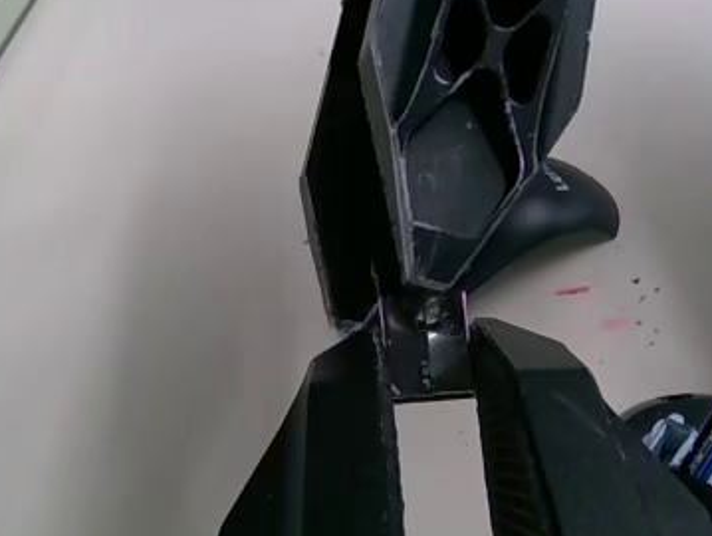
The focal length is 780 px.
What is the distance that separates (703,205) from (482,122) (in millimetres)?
222

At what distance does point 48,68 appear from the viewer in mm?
497

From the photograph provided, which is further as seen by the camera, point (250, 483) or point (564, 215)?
point (564, 215)

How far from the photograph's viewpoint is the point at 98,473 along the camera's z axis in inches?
10.80

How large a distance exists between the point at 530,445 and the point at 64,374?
0.277m

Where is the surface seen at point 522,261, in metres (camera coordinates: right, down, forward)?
(0.062, -0.003, 0.290)

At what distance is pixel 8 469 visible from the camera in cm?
28.6

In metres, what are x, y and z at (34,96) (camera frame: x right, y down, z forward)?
(-0.198, -0.106, 0.478)

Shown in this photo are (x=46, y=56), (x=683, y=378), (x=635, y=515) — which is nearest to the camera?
(x=635, y=515)

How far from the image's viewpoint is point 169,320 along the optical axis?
0.317 meters

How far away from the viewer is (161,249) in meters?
0.348

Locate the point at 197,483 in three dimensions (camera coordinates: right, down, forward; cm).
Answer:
(-5.3, 7.2, 26.1)

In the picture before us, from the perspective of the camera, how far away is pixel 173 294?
32.6 centimetres

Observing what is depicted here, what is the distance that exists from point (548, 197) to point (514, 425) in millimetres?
212

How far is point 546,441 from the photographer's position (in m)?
0.070

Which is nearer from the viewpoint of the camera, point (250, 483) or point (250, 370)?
point (250, 483)

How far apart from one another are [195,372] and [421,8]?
0.226 m

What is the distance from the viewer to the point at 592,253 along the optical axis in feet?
0.933

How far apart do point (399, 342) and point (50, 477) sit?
22.6 cm

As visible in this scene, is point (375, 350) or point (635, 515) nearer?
point (635, 515)

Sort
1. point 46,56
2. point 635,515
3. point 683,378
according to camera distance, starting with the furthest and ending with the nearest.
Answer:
point 46,56 → point 683,378 → point 635,515

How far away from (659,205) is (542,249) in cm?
4.7

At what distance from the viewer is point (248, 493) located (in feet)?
0.228
